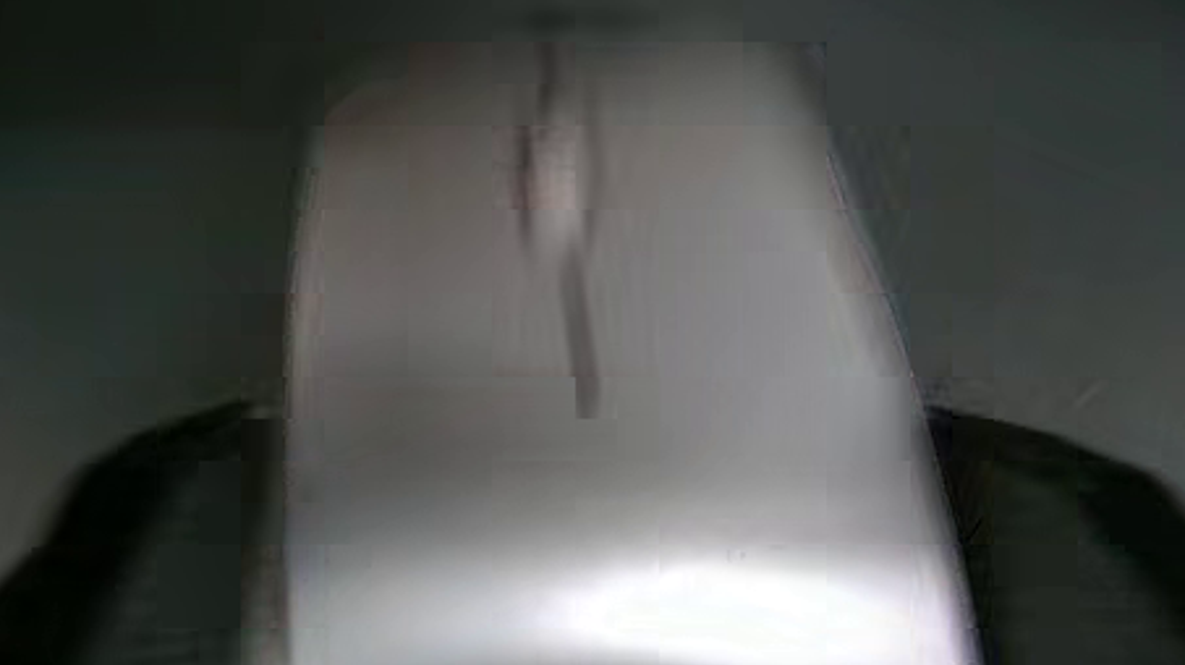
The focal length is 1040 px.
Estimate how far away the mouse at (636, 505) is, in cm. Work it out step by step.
Actual size: about 5.3 cm
Endpoints: (285, 525), (936, 489)
Size in pixels = sqrt((936 - 285)^2 + (525 - 489)^2) = 652 px
Distance from the camera = focal length * actual size / size in pixels = 1040 * 5.3 / 652 = 8.5 cm
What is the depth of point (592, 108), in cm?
10.6
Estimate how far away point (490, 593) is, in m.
0.080
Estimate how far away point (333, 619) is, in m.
0.080
